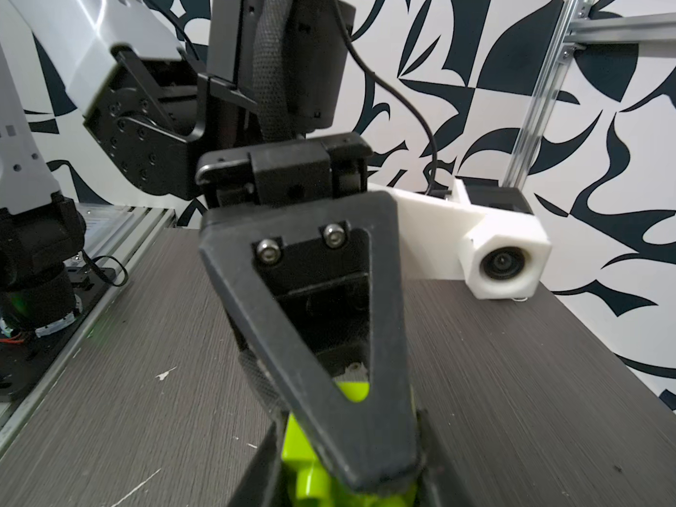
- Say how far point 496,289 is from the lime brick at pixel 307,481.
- 112 mm
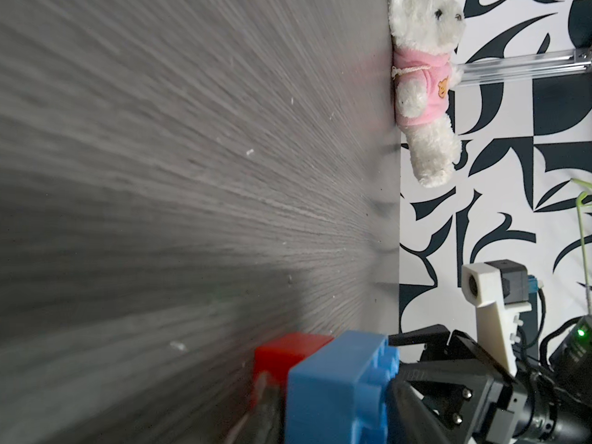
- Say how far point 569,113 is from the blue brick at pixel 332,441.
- 830 mm
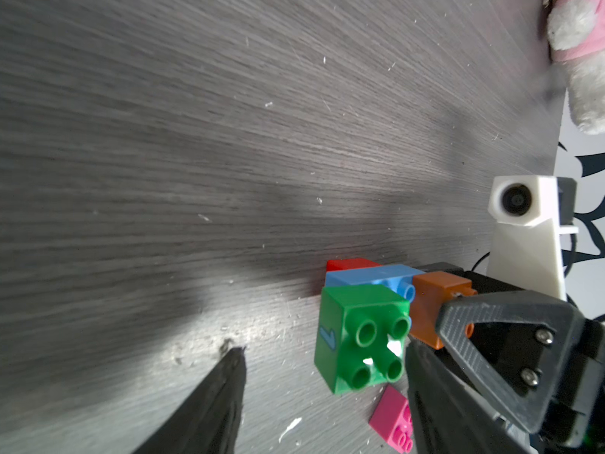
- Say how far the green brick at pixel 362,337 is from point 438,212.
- 165 mm
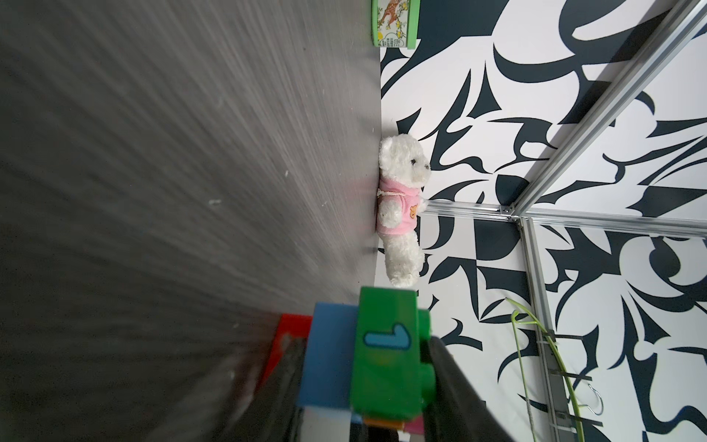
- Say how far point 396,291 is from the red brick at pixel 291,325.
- 59 mm
